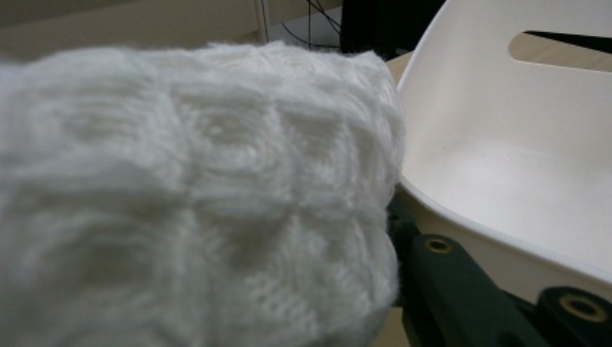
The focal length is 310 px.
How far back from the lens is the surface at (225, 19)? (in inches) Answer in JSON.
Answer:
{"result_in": 57.1}
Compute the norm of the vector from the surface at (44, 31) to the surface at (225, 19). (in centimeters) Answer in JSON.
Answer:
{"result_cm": 70.6}
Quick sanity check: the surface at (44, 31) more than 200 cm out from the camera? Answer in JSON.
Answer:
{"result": false}
